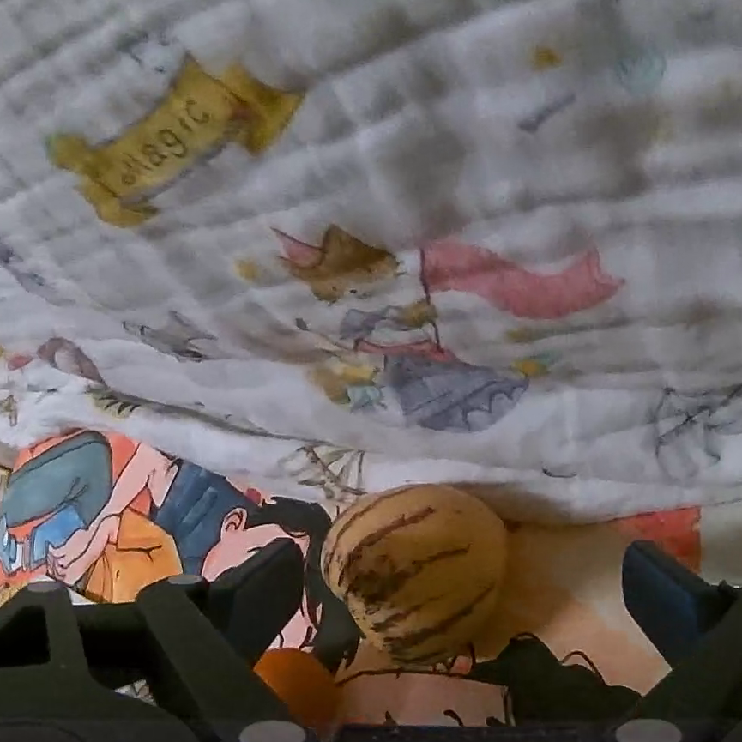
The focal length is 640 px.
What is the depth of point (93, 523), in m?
0.271
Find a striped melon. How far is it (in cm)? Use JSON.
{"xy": [413, 558], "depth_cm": 16.6}
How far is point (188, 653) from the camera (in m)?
0.070
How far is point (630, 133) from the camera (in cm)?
9.8
